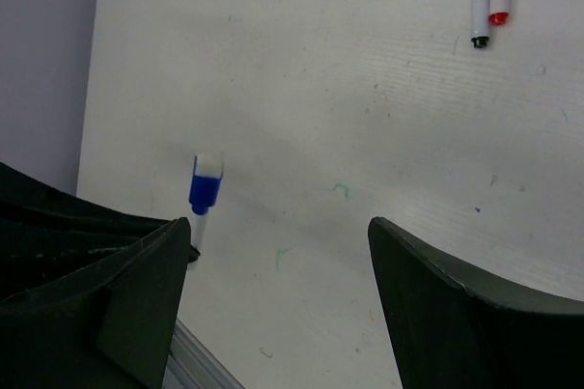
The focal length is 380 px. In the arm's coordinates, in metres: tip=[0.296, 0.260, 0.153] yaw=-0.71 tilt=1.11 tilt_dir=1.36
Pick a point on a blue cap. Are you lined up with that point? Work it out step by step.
Blue cap: pixel (205, 189)
Going straight down, the gripper lands at: (427, 195)
Offset right in the picture ≈ -0.036 m
Offset up in the picture ≈ 0.008 m
Picture right, in the arm's axes = (cos(yaw), sin(yaw)) = (cos(-0.71), sin(-0.71)) = (0.758, -0.652)
Picture up, in the arm's axes = (-sin(yaw), cos(yaw)) = (0.652, 0.758)
Move = offset right · picture right + offset up · picture up = -0.036 · (0.758, -0.652) + 0.008 · (0.652, 0.758) = (-0.022, 0.030) m
Target = tip + move = (0.296, 0.260) + (-0.022, 0.030) = (0.274, 0.290) m
Length of the move = √((-0.022)² + 0.030²) = 0.037 m
Lined up (within 0.02 m)? 0.037 ≥ 0.02, so no
